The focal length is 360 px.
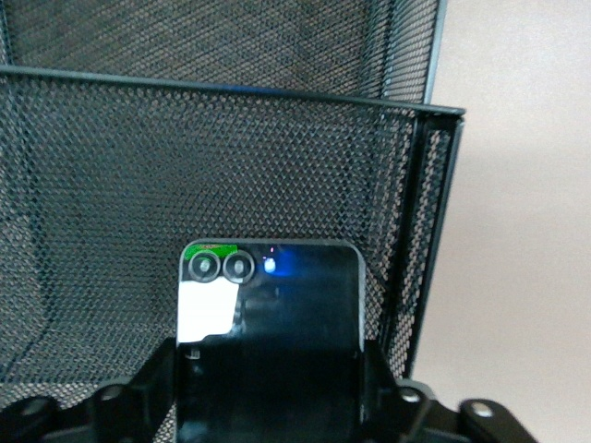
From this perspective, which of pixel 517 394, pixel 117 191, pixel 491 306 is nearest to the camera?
pixel 117 191

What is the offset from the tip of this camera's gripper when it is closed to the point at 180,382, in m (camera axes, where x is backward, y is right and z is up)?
(0.024, -0.035, -0.003)

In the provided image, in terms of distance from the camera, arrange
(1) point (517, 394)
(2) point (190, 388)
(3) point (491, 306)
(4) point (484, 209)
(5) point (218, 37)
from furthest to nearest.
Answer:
(1) point (517, 394), (3) point (491, 306), (4) point (484, 209), (5) point (218, 37), (2) point (190, 388)

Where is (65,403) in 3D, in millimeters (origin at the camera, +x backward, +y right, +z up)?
(-309, -203, -158)

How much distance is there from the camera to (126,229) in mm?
267

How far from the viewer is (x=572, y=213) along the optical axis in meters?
0.299

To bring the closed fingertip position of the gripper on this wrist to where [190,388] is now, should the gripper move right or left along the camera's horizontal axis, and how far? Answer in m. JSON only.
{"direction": "left", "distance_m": 0.032}

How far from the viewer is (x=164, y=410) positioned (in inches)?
5.21

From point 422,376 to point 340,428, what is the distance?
8.95 inches

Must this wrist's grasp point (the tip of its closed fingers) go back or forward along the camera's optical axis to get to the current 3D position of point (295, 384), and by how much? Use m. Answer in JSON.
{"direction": "back", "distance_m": 0.019}

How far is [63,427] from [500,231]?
314 mm

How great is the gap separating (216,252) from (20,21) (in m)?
0.224

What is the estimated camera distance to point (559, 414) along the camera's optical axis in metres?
0.363

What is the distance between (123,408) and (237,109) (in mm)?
204

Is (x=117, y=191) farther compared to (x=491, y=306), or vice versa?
(x=491, y=306)

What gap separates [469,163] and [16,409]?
298 millimetres

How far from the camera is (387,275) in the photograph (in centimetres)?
16.8

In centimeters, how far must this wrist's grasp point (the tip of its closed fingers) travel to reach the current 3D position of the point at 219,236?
13.5

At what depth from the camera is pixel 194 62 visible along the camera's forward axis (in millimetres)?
247

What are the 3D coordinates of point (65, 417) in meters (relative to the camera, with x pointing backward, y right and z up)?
(-0.106, -0.070, -0.058)

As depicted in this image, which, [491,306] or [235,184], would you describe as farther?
[491,306]

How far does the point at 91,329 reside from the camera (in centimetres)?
28.8

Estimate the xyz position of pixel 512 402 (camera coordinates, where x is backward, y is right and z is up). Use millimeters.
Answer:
(-353, 215, -180)

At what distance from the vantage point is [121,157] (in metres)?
0.259

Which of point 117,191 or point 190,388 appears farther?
point 117,191

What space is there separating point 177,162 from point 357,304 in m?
0.179

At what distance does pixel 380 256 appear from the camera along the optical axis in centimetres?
17.1
